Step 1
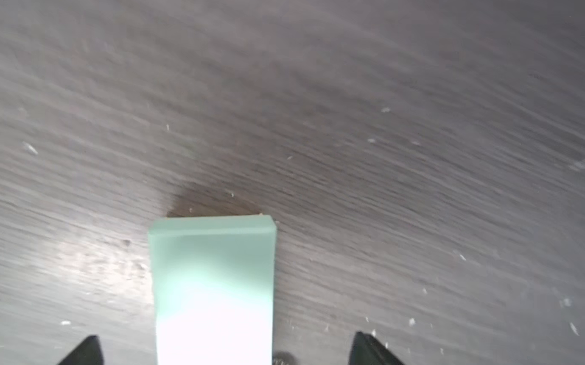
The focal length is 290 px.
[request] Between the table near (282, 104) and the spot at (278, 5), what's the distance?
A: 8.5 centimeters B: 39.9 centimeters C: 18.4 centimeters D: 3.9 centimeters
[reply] D
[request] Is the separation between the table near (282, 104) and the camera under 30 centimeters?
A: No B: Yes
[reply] B
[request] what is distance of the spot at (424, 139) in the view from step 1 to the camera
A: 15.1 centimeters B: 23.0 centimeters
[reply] A
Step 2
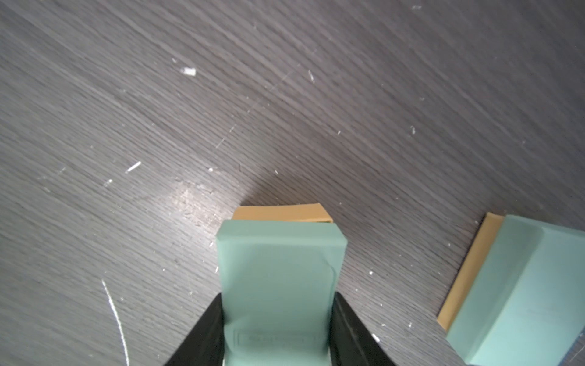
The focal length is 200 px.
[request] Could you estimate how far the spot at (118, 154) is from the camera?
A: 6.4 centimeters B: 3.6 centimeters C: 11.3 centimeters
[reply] C
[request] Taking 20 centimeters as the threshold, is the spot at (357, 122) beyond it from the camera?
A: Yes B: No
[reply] B
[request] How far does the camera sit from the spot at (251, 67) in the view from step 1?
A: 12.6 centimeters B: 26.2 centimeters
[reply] A
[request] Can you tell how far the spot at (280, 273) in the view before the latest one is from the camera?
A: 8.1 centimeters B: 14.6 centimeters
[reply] B
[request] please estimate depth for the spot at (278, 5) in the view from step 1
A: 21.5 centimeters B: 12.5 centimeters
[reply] B
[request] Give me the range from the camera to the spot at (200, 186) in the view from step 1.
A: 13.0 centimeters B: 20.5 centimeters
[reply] A
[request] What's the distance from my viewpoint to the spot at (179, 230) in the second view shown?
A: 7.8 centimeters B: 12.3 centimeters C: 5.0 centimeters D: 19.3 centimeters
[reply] B
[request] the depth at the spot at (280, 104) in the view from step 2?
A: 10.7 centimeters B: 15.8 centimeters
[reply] A
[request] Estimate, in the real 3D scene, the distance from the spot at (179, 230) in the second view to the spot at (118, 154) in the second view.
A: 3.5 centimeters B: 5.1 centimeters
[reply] B
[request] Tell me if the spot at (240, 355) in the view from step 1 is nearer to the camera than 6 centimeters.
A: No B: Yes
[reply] A
